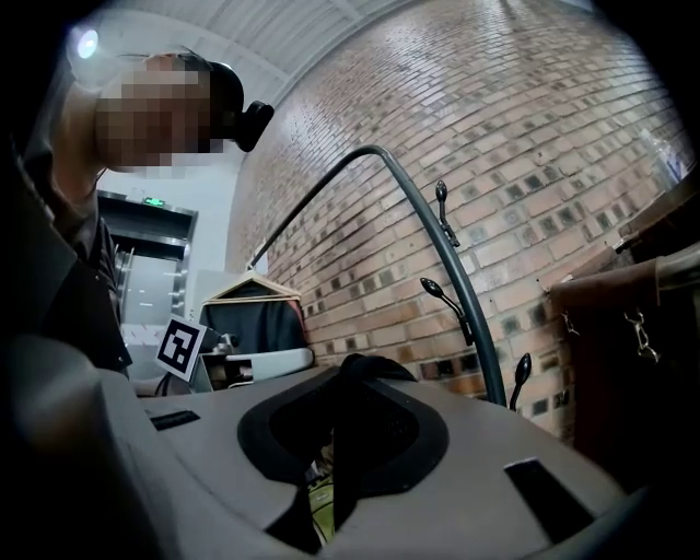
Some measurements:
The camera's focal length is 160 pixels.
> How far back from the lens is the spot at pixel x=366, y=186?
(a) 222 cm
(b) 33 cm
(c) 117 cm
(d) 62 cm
d
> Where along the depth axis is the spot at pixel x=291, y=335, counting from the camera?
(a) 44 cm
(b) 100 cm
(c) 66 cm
c
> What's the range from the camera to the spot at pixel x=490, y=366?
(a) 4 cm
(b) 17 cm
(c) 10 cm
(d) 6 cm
b
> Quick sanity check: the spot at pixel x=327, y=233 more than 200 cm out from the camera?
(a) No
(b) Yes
a
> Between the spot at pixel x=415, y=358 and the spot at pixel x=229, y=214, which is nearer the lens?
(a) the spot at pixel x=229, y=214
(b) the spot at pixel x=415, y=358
b
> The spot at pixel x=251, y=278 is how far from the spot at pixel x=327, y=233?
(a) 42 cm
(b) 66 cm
a
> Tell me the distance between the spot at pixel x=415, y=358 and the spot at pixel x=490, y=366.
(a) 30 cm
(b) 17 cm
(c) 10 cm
a
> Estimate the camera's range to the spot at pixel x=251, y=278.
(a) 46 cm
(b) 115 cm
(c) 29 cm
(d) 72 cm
d
